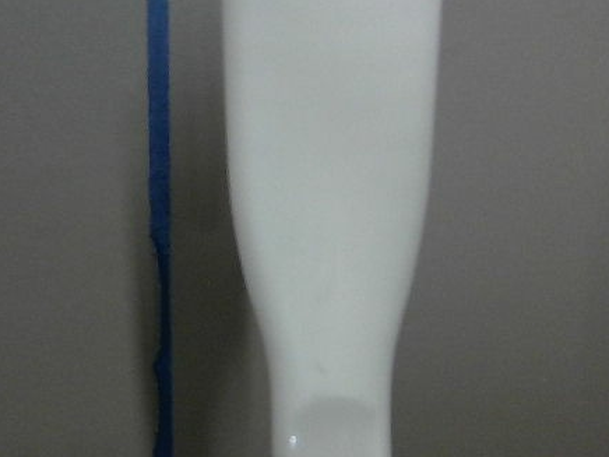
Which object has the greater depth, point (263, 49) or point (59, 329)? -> Point (59, 329)
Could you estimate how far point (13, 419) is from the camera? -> 30.9 cm
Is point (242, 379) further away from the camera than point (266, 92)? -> Yes
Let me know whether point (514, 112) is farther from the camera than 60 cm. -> No
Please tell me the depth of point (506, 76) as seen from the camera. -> 32.5 cm
